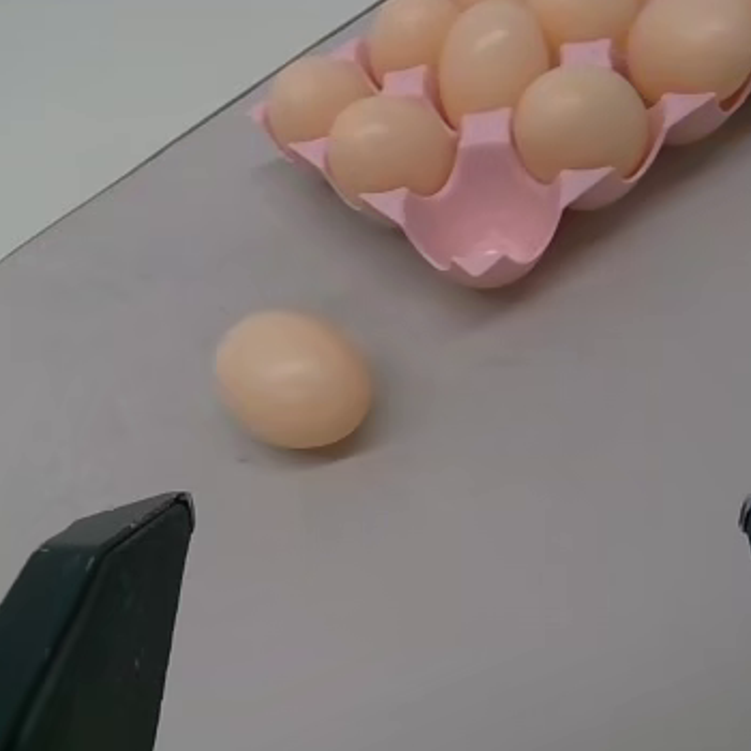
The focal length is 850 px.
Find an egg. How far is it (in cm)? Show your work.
Position in the image: (295, 380)
Edge pixels: (217, 379), (370, 379)
Size in pixels = 370 − 217 = 153 px
True size ≈ 4.6 cm
Depth = focal length × true size / size in pixels = 850 × 4.6 / 153 = 25.6 cm
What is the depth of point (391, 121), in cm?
27.7
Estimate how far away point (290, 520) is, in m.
0.241
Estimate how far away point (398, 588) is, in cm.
22.2
